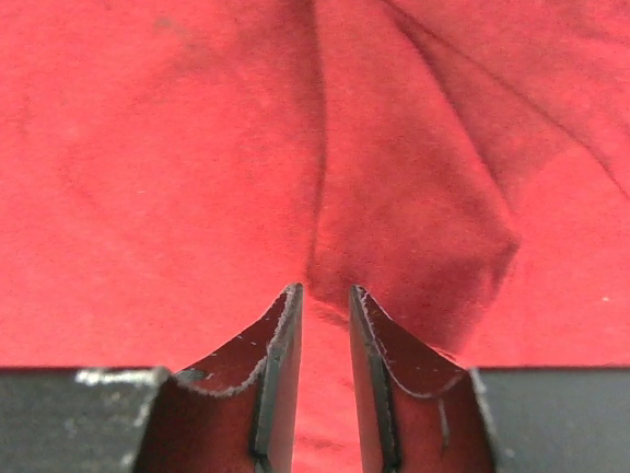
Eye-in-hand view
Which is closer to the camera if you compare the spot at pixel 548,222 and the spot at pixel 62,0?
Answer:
The spot at pixel 62,0 is in front.
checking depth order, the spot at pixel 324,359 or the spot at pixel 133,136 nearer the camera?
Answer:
the spot at pixel 133,136
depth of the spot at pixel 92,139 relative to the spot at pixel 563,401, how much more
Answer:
Around 10.2 centimeters deeper.
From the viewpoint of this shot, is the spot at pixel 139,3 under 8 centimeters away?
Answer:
no
